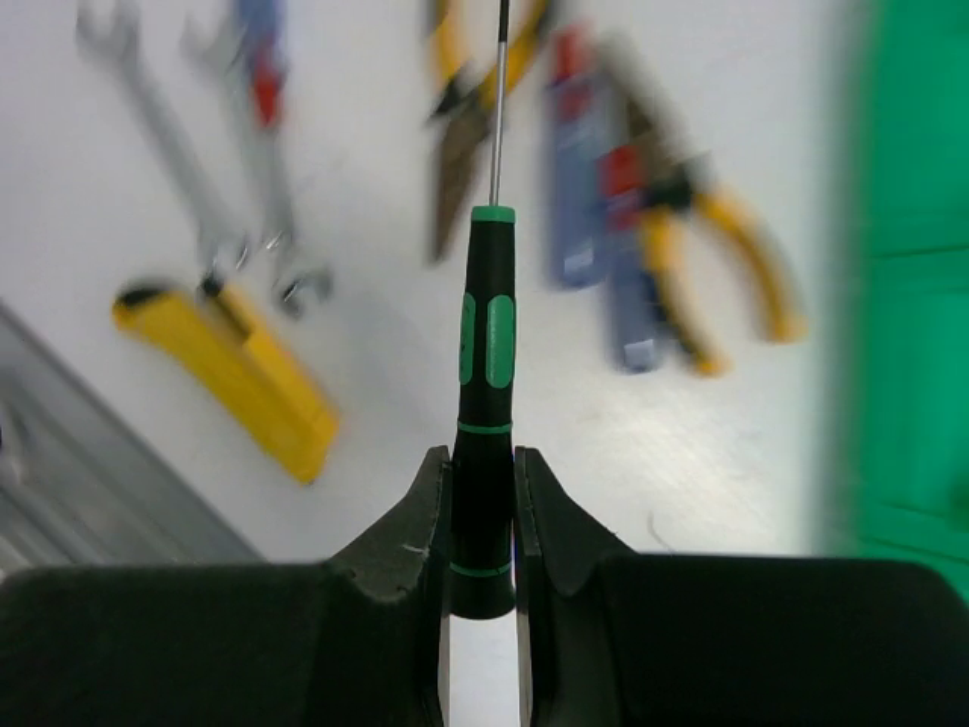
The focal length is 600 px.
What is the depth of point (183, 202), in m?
0.284
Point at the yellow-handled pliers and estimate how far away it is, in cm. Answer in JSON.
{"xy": [470, 105], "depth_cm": 26.6}
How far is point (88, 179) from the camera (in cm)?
28.5
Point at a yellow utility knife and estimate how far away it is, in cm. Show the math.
Location: (214, 333)
Endpoints: (147, 284), (331, 440)
Size in the image = sqrt((331 - 147)^2 + (440 - 284)^2) = 241 px
Actual size ≈ 11.6 cm
Distance from the camera = focal length * actual size / size in the image = 600 * 11.6 / 241 = 28.9 cm
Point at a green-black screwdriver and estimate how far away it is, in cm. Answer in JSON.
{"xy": [482, 594], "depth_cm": 12.8}
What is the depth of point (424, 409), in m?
0.284
